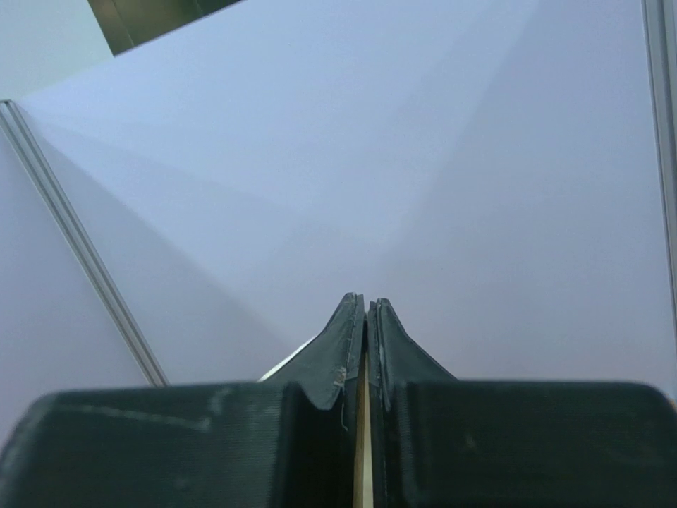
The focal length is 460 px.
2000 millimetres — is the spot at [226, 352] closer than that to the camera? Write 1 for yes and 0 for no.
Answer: 1
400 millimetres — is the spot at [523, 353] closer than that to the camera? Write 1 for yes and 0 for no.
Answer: 0
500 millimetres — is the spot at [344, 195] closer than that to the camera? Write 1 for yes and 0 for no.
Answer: 0
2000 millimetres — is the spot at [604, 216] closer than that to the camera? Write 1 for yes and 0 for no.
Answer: 1
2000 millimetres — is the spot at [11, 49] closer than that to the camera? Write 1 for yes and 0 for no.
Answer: 0
